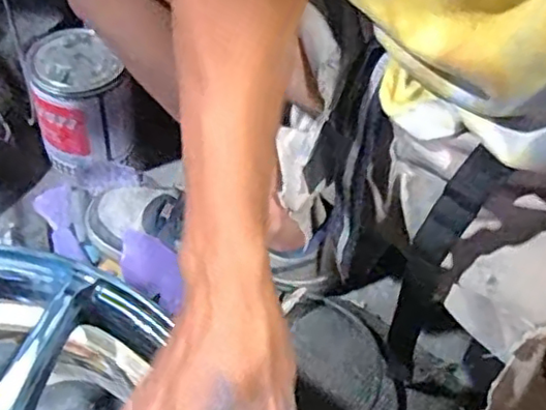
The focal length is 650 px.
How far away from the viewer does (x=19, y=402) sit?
0.41m

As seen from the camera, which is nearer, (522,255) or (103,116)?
(522,255)

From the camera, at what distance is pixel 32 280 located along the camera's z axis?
46.6cm

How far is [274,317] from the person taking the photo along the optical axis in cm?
33.4

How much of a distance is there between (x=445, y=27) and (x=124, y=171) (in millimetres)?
507

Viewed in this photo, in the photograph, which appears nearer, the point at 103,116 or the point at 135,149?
the point at 103,116

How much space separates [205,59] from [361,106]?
0.13 meters

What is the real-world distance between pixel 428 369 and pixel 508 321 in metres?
0.27

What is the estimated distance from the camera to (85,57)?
69.3 cm

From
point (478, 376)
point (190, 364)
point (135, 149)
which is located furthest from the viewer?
point (135, 149)

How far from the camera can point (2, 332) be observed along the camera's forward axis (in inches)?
19.69

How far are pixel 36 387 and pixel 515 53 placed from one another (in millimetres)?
340

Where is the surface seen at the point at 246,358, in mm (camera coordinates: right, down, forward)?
(-13, 78, 326)

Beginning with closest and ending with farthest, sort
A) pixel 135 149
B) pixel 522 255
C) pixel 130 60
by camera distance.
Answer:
pixel 522 255 < pixel 130 60 < pixel 135 149

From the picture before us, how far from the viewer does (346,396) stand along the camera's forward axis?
604mm

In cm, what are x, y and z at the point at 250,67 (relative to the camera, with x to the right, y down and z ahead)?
(-1.2, -7.1, 34.8)

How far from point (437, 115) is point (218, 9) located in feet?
0.42

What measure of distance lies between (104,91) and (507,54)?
0.49 metres

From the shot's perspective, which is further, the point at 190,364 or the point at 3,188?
the point at 3,188

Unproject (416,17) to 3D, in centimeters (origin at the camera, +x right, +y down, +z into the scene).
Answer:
(7.3, -9.5, 34.4)

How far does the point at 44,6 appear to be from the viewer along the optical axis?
2.501 feet

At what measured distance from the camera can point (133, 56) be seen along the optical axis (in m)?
0.53

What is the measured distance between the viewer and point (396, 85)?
38.6cm
